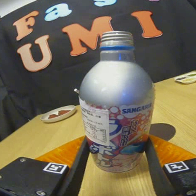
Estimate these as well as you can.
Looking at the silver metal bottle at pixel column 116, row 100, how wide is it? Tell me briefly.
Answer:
Just about 58 millimetres.
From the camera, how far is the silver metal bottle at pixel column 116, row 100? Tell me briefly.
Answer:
91 millimetres from the camera.
